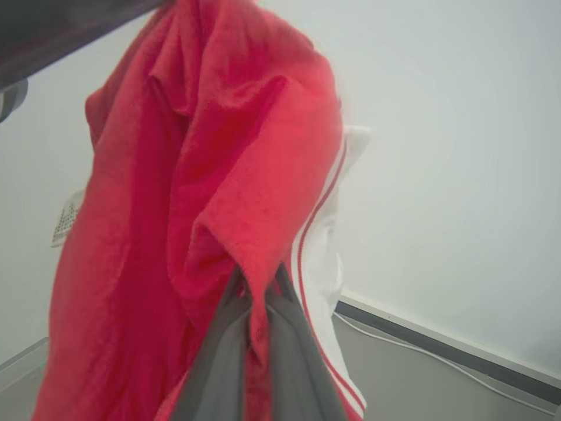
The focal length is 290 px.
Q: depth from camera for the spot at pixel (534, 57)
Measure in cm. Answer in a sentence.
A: I'd estimate 43.9 cm.
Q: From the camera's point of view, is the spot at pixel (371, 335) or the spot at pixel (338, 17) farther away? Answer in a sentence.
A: The spot at pixel (371, 335) is deeper.
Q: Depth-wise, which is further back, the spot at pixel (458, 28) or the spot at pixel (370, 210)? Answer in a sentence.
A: I think the spot at pixel (370, 210).
